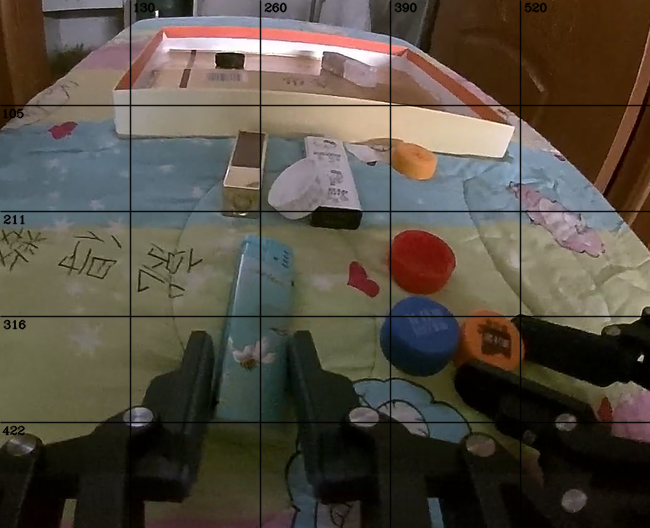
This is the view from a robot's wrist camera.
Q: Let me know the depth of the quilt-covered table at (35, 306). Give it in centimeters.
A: 12 cm.
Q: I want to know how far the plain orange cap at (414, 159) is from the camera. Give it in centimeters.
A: 24 cm.
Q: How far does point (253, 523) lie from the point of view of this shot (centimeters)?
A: 9 cm.
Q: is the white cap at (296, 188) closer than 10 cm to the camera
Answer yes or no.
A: No.
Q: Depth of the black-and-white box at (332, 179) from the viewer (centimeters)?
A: 20 cm.
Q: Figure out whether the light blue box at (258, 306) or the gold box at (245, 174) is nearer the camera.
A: The light blue box.
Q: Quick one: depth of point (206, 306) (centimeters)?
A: 14 cm.
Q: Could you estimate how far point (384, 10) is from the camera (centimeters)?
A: 160 cm.
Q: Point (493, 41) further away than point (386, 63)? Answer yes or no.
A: Yes.
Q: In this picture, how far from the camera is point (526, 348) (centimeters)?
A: 15 cm.
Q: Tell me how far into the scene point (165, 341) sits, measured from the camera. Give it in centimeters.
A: 12 cm.
